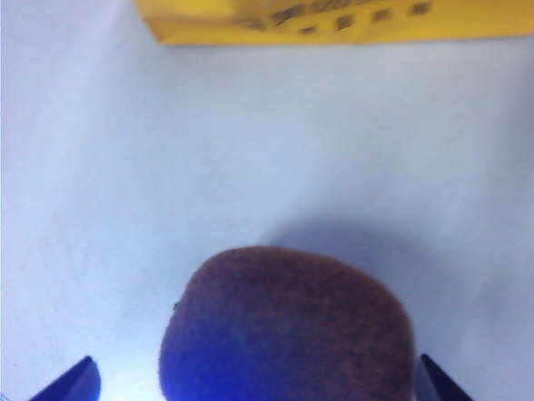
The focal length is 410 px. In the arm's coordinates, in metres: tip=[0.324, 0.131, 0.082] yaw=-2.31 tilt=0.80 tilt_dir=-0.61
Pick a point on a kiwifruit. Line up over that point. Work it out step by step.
Kiwifruit: at (285, 335)
Going straight down, the gripper lands at: (261, 360)
Error right in the image ≈ 0.005 m
Error up in the image ≈ 0.006 m
Image right, in the arm's axes = (cos(yaw), sin(yaw)) = (cos(-2.31), sin(-2.31)) = (-0.674, -0.739)
Image up, in the arm's axes = (-sin(yaw), cos(yaw)) = (0.739, -0.674)
Move = error right × image right + error up × image up = 0.005 × (-0.674, -0.739) + 0.006 × (0.739, -0.674) = (0.001, -0.008) m
Goal = tip + move = (0.324, 0.131) + (0.001, -0.008) = (0.325, 0.123) m
Distance to move = √(0.001² + (-0.008)²) = 0.008 m
Lined up already (within 0.02 m)? 0.008 < 0.02, so yes
